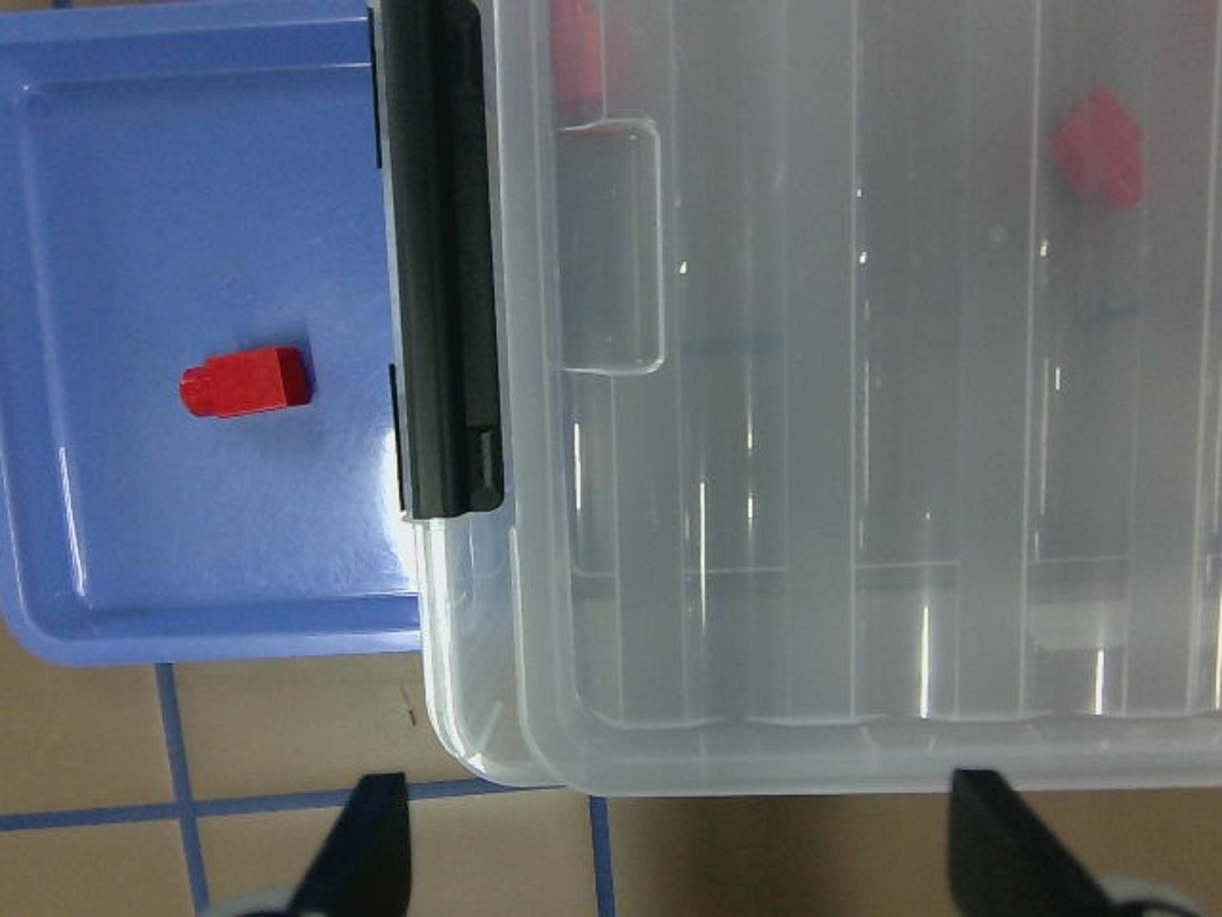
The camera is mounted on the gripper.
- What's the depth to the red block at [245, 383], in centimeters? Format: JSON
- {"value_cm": 45.2}
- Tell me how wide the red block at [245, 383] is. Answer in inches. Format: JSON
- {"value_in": 1.2}
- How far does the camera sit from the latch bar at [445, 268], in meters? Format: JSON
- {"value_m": 0.306}
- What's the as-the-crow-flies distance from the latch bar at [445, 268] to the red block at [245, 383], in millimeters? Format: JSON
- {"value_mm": 198}
